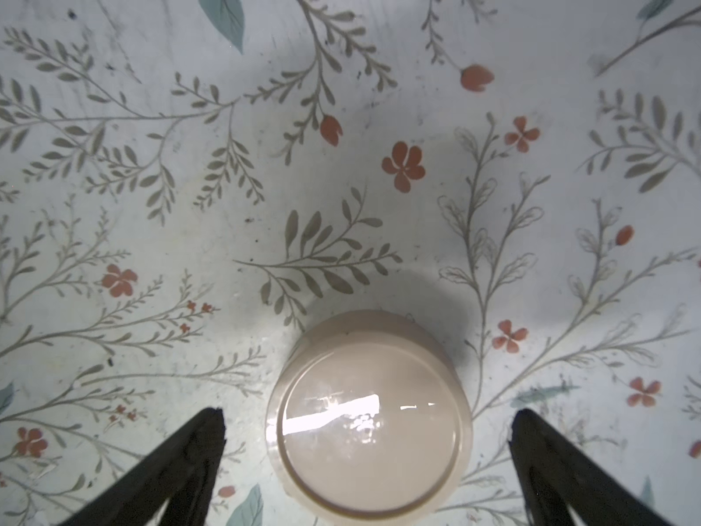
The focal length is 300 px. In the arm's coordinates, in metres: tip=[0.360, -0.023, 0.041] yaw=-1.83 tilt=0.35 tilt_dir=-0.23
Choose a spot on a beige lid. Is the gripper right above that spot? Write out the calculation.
Beige lid: pixel (367, 442)
Where the gripper would land: (372, 399)
Error right in the picture ≈ -0.002 m
Error up in the picture ≈ -0.017 m
Picture right, in the arm's axes = (cos(yaw), sin(yaw)) = (cos(-1.83), sin(-1.83)) = (-0.256, -0.967)
Picture up, in the arm's axes = (-sin(yaw), cos(yaw)) = (0.967, -0.256)
Move = error right · picture right + error up · picture up = -0.002 · (-0.256, -0.967) + (-0.017) · (0.967, -0.256) = (-0.016, 0.006) m
Target = tip + move = (0.360, -0.023) + (-0.016, 0.006) = (0.344, -0.017) m
Length of the move = √((-0.016)² + 0.006²) = 0.017 m
Lined up (within 0.02 m)? 0.017 < 0.02, so yes
